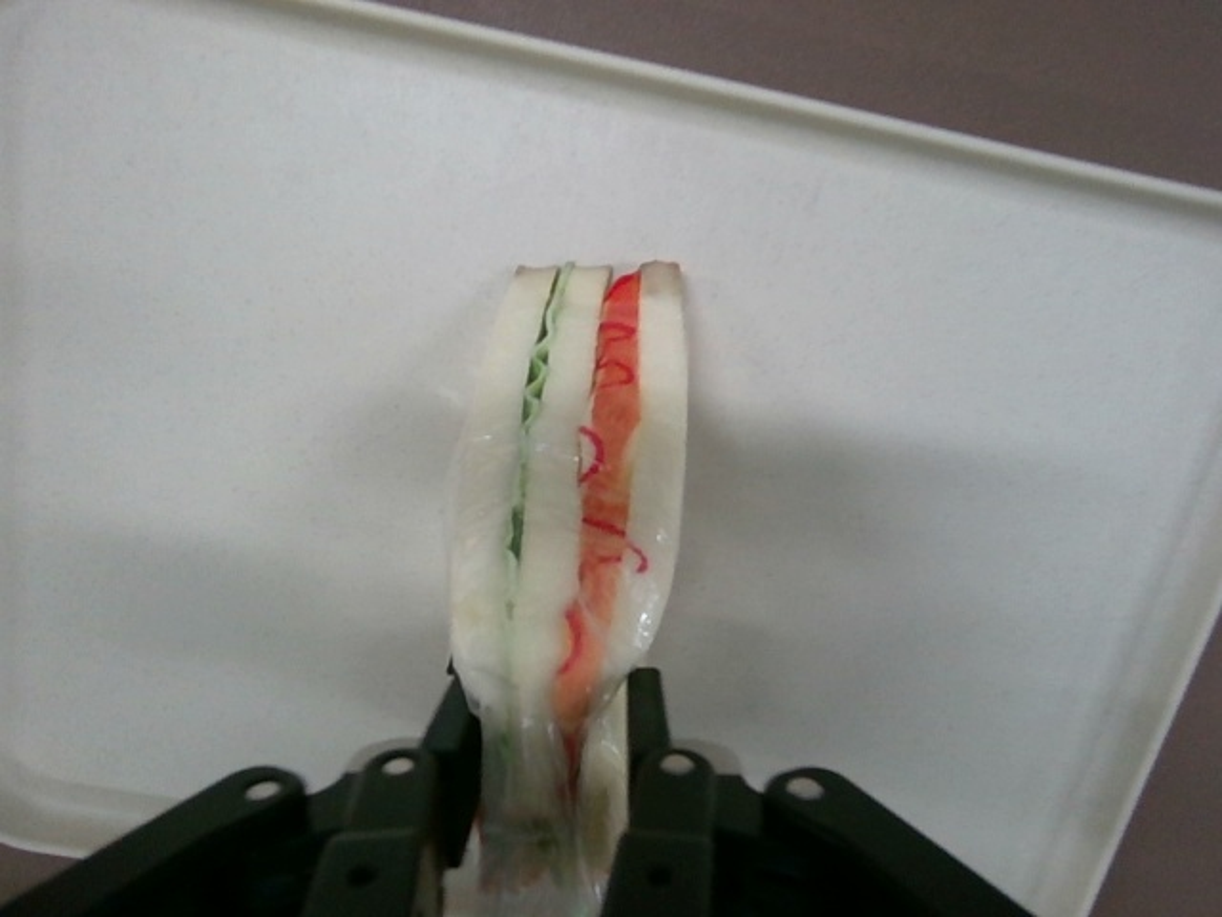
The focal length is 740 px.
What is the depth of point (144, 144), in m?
0.199
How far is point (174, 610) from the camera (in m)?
0.232
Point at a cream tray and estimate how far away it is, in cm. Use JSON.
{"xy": [231, 344], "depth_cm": 21.2}
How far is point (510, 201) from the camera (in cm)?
20.3
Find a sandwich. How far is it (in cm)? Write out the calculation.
Pixel: (566, 503)
Edge pixels: (450, 586), (669, 592)
Apparent size = √((669 - 450)² + (592 - 586)²) = 219 px
True size ≈ 4.3 cm
Depth = focal length · true size / apparent size = 740 · 4.3 / 219 = 14.5 cm
